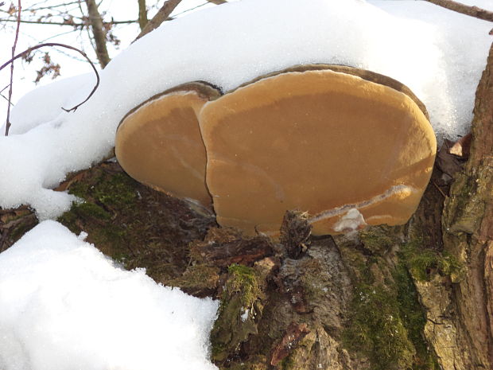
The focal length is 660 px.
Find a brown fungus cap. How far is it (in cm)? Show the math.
Pixel: (287, 148)
Opposite edges: (118, 143), (435, 150)
Apparent size = √((435 - 118)² + (150 - 143)²) = 317 px
True size ≈ 24.0 cm
Distance from the camera = focal length × true size / apparent size = 660 × 24.0 / 317 = 50.0 cm
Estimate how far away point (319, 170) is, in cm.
50.2
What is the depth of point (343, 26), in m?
0.51
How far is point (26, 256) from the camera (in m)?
0.49
